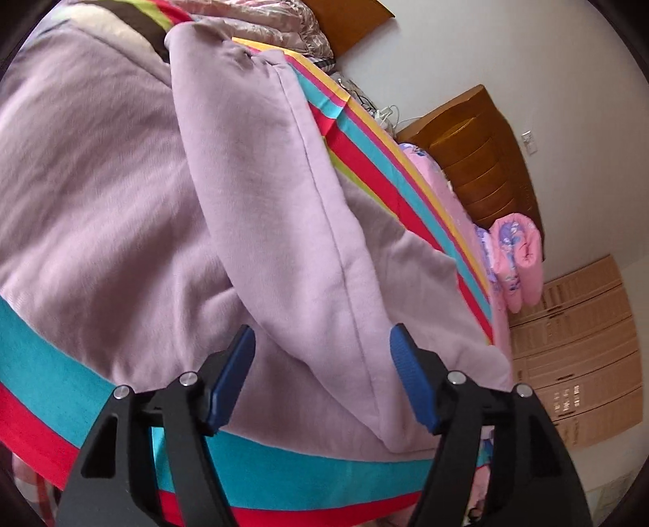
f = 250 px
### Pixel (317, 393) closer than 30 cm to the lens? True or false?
true

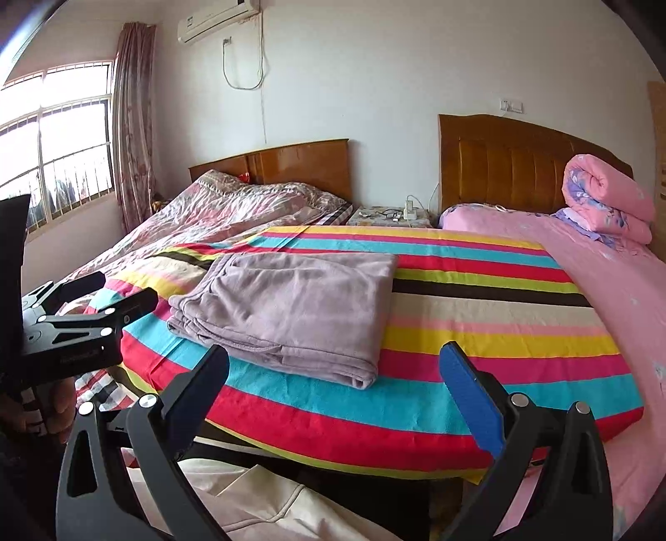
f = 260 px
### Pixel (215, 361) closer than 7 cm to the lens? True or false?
false

